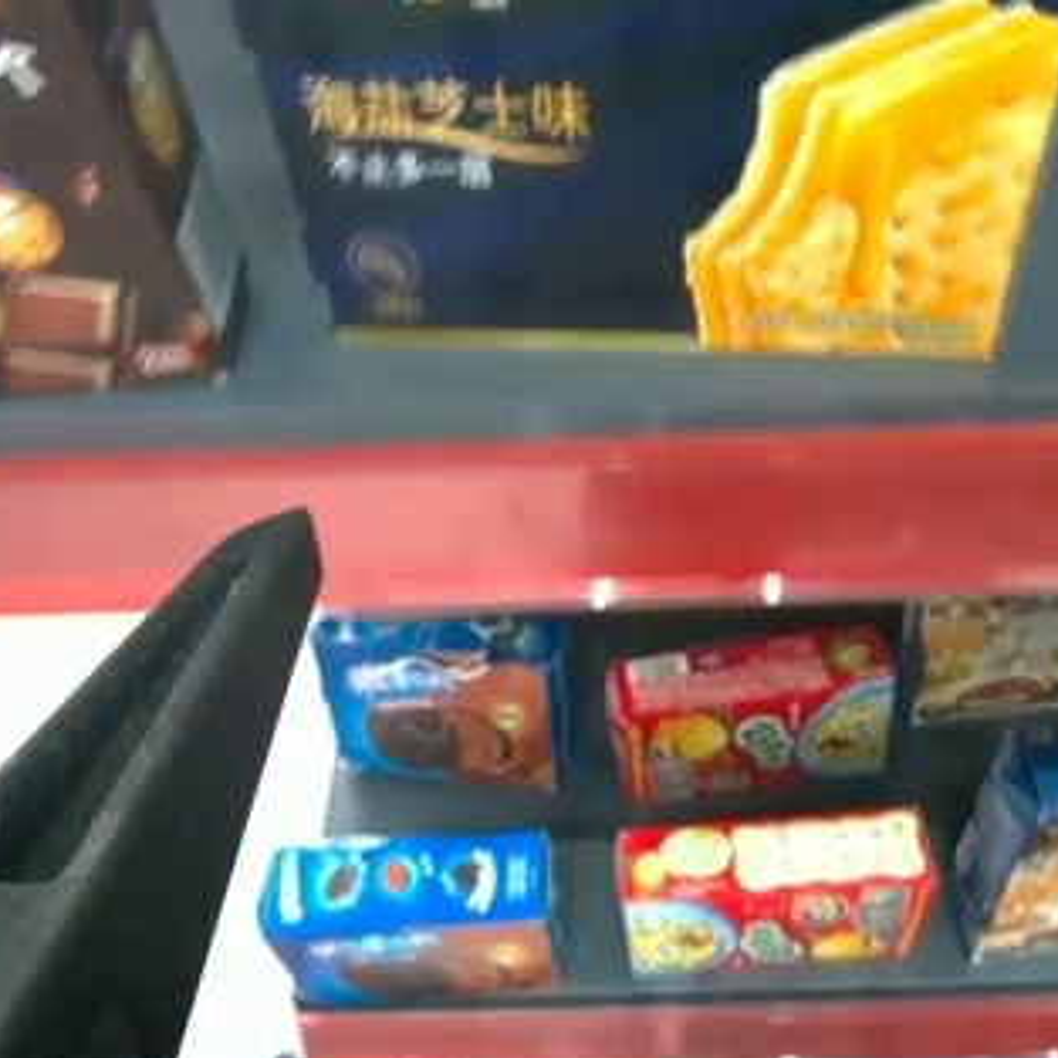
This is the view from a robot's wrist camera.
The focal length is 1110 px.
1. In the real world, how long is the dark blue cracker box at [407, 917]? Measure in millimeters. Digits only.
131
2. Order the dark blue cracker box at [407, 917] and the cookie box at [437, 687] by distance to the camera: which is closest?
dark blue cracker box
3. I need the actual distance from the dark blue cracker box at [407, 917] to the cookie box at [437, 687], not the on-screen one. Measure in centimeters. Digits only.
12.8
